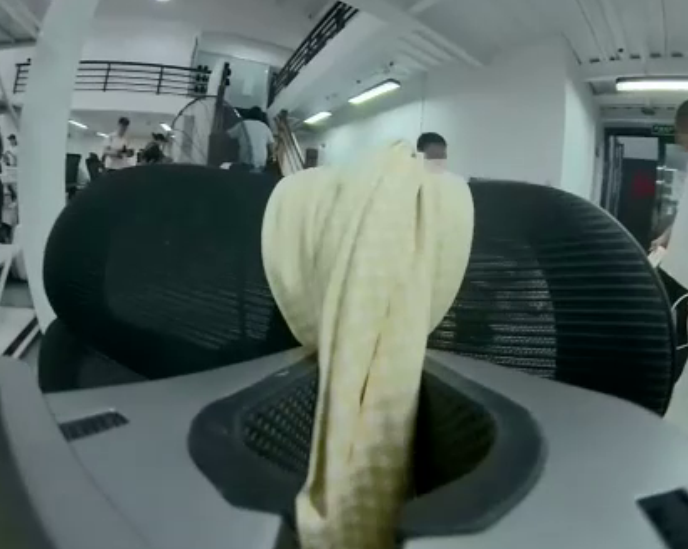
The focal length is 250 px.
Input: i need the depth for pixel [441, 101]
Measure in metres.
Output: Approx. 2.63 metres.
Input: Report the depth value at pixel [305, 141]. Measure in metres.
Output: Approx. 5.22 metres.
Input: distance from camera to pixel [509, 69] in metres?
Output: Approx. 1.77 metres.
